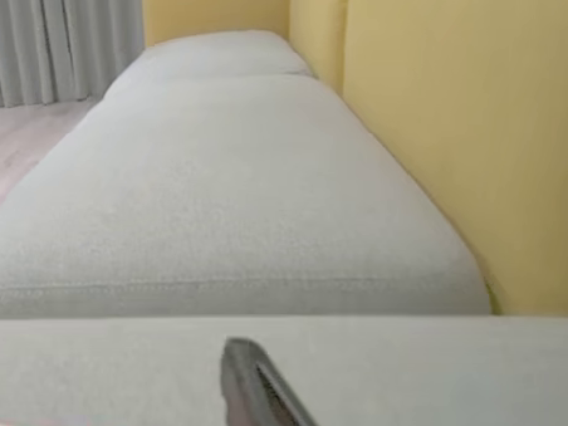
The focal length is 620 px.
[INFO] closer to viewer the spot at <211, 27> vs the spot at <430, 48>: spot at <430, 48>
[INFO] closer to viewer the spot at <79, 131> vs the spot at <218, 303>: spot at <218, 303>
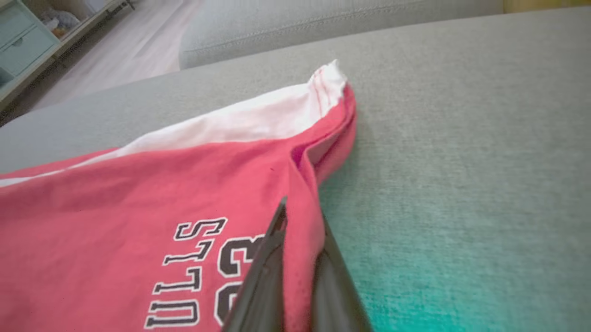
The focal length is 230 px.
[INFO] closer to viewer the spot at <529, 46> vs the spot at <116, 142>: spot at <529, 46>
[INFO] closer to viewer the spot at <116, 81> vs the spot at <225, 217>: spot at <225, 217>
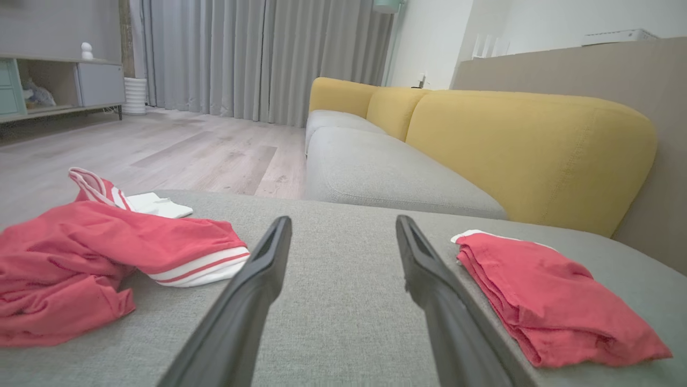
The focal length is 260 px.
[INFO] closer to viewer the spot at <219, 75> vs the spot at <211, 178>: spot at <211, 178>
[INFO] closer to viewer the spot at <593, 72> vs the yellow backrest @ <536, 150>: yellow backrest @ <536, 150>
